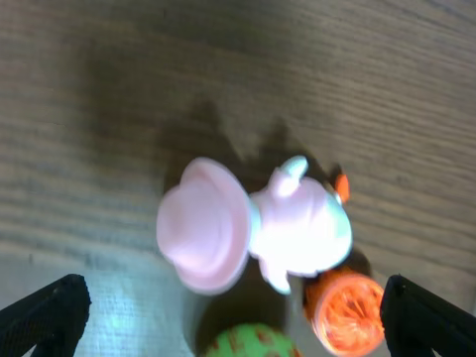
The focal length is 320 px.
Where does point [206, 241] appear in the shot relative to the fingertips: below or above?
Above.
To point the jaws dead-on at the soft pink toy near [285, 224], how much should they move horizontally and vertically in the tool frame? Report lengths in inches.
1.2 inches to the right, 1.0 inches down.
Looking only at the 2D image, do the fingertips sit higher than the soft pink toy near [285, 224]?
No.
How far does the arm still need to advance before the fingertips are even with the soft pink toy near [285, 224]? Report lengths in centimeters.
About 7.3 centimeters.
